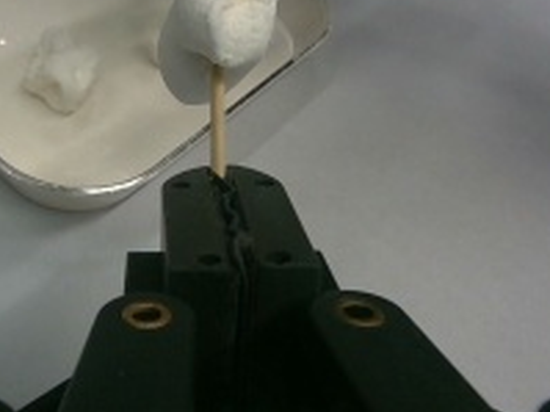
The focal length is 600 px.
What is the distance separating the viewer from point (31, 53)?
7.71 inches

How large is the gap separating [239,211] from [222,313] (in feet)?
0.068

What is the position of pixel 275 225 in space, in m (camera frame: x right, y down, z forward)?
(0.000, 0.003, 0.090)

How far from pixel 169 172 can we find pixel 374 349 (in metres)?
0.128

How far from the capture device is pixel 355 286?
187 millimetres

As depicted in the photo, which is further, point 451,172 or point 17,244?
point 451,172

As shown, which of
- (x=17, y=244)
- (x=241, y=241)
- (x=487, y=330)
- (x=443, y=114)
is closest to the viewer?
(x=241, y=241)

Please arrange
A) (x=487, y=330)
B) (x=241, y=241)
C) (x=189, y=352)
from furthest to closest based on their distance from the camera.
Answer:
(x=487, y=330) → (x=241, y=241) → (x=189, y=352)

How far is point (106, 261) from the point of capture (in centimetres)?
16.2

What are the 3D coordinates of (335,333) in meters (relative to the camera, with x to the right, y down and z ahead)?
(0.007, 0.015, 0.073)

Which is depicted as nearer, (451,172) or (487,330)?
(487,330)

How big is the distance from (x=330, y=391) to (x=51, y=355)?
0.096 metres

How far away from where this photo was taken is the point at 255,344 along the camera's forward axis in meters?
0.081

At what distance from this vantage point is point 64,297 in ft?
0.499

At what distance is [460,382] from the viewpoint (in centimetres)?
6.6

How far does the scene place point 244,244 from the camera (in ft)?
0.285

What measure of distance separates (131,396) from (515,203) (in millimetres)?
202

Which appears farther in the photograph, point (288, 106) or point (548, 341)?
point (288, 106)

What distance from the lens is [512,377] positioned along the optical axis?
0.188 m

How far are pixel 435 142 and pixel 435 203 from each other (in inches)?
1.20

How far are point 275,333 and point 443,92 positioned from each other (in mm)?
201

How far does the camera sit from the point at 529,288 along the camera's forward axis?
0.211m

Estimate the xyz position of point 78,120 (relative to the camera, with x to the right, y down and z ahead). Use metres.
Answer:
(-0.063, -0.028, 0.186)
